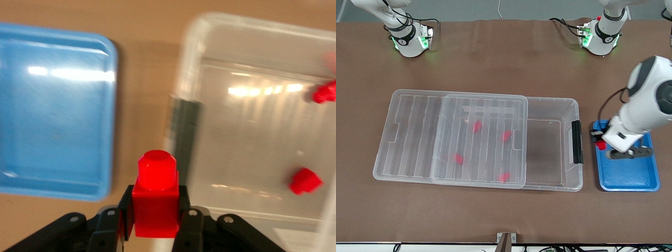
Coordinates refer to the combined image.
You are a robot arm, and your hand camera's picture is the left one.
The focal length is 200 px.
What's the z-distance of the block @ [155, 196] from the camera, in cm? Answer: 13.3 centimeters
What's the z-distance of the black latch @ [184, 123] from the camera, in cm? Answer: 25.1 centimeters
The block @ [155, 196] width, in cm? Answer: 3.1 centimeters
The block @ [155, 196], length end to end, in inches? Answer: 2.4 inches
